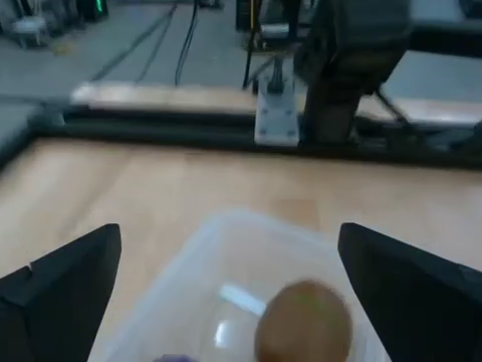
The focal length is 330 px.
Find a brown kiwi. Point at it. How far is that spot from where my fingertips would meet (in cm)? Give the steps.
Where the fingertips would meet: pixel (233, 240), depth ≈ 11.0 cm
Brown kiwi: pixel (304, 328), depth ≈ 17.7 cm
Forward = object depth − fingertip depth = 17.7 − 11.0 = 6.7 cm
Right of the fingertips ≈ 4.5 cm
Down from the fingertips ≈ 6.0 cm
Distance = √(forward² + right² + down²) = √(6.7² + 4.5² + 6.0²) = 10.1 cm
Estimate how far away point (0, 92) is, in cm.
256.8
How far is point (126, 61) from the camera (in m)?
2.884
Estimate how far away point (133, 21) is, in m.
3.990
